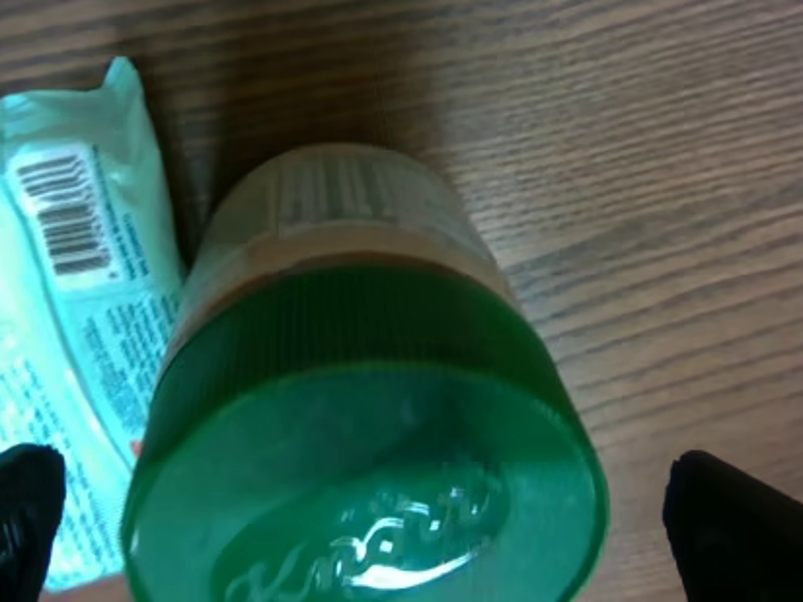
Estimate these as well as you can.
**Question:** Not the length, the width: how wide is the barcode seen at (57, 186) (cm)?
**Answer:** 1.3 cm

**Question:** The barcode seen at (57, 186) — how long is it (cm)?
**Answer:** 2.3 cm

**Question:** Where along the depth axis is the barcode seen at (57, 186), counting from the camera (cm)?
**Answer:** 12.5 cm

